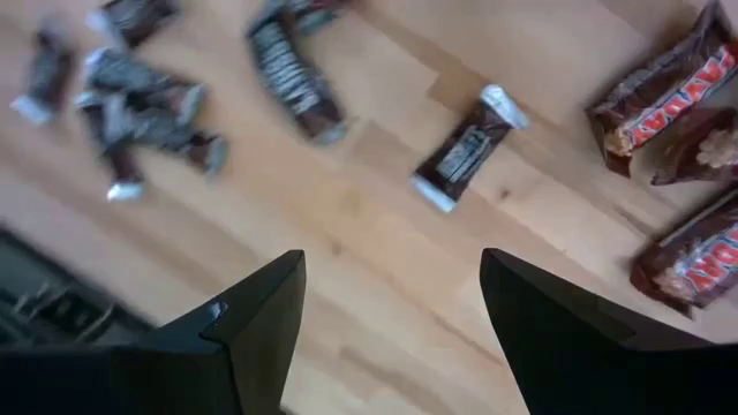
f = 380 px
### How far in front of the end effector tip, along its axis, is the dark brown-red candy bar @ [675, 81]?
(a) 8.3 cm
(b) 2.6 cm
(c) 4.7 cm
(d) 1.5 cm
a

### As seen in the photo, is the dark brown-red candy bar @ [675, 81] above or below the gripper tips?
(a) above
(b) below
a

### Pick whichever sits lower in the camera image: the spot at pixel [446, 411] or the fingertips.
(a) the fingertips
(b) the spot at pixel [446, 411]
b

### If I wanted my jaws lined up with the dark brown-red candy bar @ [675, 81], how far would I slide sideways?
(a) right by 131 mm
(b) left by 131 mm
a

